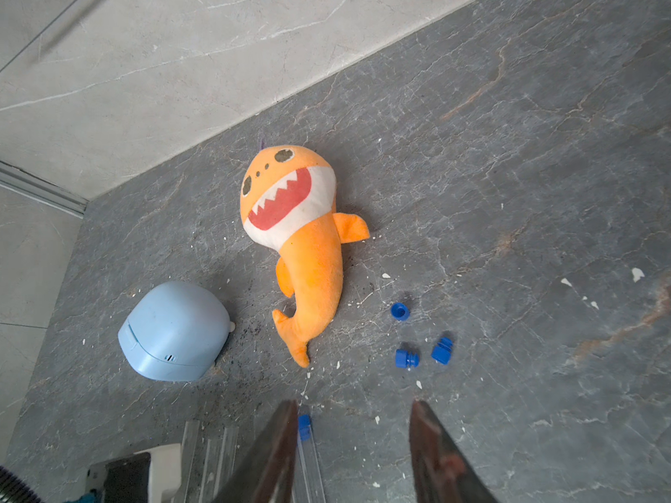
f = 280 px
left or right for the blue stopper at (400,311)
Right
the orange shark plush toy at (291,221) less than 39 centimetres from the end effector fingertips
Yes
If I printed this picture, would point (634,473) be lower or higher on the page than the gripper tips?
Lower
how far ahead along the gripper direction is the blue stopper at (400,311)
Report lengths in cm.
16.2 centimetres
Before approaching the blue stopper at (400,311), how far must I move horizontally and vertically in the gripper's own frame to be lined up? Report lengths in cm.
Right by 4.2 centimetres, then down by 8.5 centimetres
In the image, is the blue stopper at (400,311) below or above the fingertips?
Above
